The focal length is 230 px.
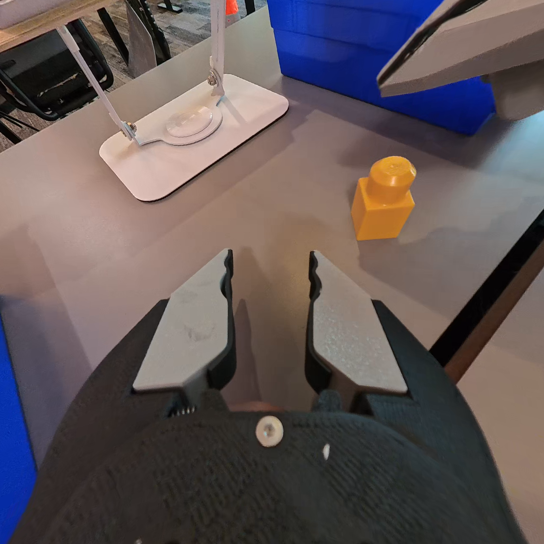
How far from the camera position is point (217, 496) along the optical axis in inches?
1.62

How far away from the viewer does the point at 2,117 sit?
198.7cm

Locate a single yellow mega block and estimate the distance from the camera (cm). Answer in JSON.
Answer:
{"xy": [382, 203], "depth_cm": 15.6}

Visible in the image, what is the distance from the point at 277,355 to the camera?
0.521 feet

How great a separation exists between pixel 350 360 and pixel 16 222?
0.392 meters

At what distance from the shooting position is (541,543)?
0.341 feet

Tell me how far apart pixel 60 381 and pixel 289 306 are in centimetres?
18.3

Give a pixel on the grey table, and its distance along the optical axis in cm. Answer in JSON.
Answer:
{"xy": [206, 235], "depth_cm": 21.8}

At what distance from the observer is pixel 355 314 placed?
0.085 metres

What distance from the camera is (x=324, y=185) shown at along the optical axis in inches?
8.81

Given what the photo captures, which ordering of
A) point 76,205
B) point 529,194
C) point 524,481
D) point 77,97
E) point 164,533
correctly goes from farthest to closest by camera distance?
point 77,97 → point 76,205 → point 529,194 → point 524,481 → point 164,533

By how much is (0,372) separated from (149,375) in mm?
203

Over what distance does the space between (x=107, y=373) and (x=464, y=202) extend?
0.847 ft

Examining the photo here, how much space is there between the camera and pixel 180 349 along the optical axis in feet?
0.237

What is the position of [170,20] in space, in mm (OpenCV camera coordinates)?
(-1284, -3201, 2902)

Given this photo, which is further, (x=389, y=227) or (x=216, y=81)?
(x=216, y=81)

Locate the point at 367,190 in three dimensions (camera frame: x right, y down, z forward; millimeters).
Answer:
(67, -57, 160)

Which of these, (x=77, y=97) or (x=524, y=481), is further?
(x=77, y=97)

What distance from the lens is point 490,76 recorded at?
9.9 cm
